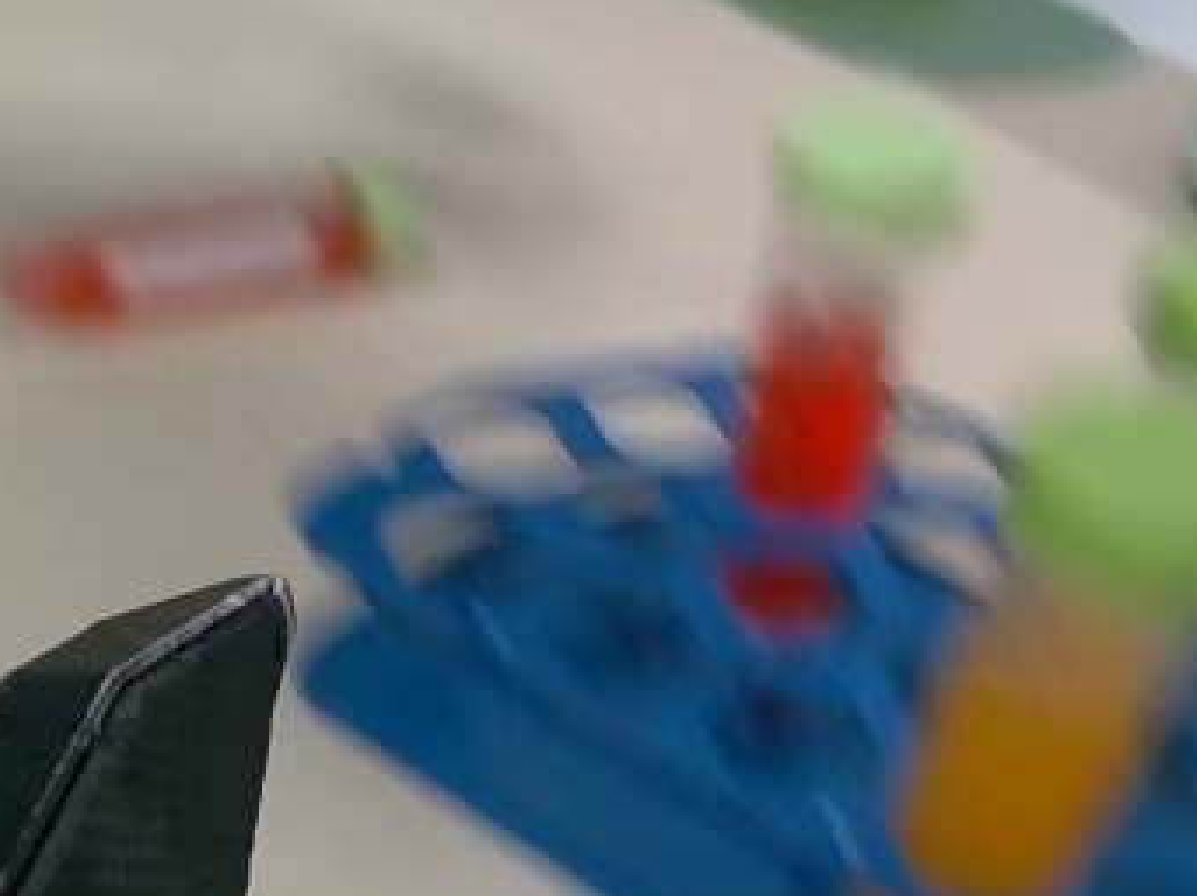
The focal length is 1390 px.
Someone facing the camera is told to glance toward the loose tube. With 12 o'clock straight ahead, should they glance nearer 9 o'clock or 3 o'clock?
3 o'clock
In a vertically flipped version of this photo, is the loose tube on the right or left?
left
